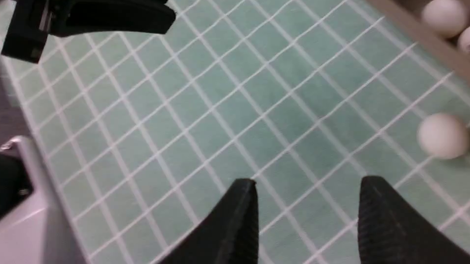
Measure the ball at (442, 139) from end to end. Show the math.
Physical size ≈ 3.8 cm
Edges: (437, 157), (451, 115)
Apparent size = √((451 - 437)² + (157 - 115)²) = 44 px
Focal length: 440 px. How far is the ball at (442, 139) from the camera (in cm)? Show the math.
Distance from the camera = focal length · physical size / apparent size = 440 · 3.8 / 44 = 38.0 cm
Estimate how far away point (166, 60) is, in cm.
54.4
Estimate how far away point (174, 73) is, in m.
0.532
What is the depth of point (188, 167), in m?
0.470
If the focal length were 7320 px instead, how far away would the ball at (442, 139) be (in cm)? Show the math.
Distance from the camera = focal length · physical size / apparent size = 7320 · 3.8 / 44 = 632.2 cm
